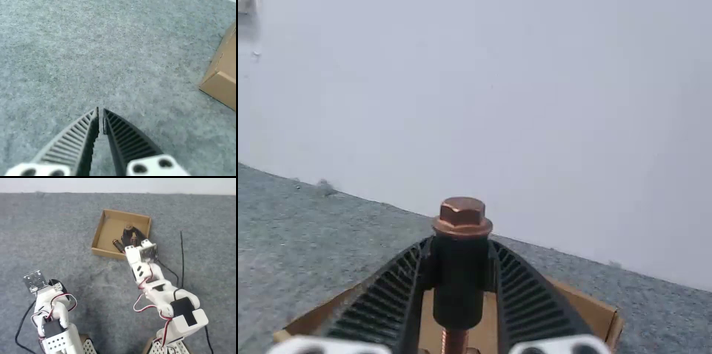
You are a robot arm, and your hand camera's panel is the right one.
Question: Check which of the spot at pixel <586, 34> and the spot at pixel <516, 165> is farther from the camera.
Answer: The spot at pixel <516, 165>.

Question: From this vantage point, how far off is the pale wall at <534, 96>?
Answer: About 0.359 meters.

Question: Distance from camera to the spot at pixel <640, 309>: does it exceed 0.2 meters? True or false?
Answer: True.

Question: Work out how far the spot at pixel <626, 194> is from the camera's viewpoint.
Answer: About 0.353 meters.

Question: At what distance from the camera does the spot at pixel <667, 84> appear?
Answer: About 0.314 meters.

